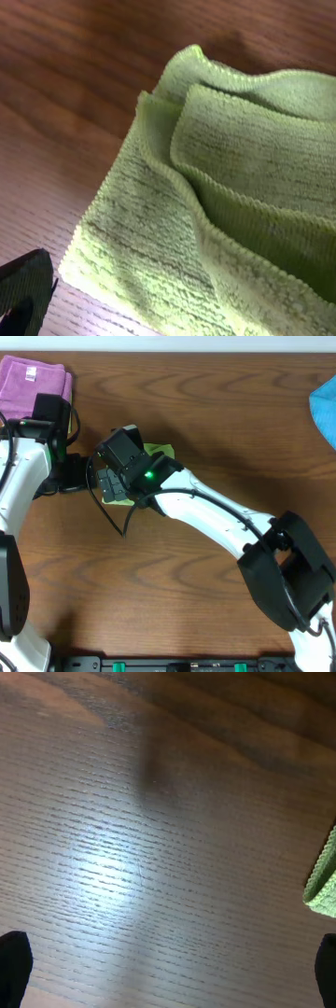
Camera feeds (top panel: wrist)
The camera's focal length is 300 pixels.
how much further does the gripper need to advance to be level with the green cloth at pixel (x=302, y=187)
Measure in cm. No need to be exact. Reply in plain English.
Along where the gripper points, the separation between its tips and the green cloth at pixel (x=302, y=187) is 5 cm.
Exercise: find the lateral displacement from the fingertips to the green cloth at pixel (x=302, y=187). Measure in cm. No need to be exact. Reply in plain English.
The lateral shift required before the jaws line up with the green cloth at pixel (x=302, y=187) is 5 cm right.
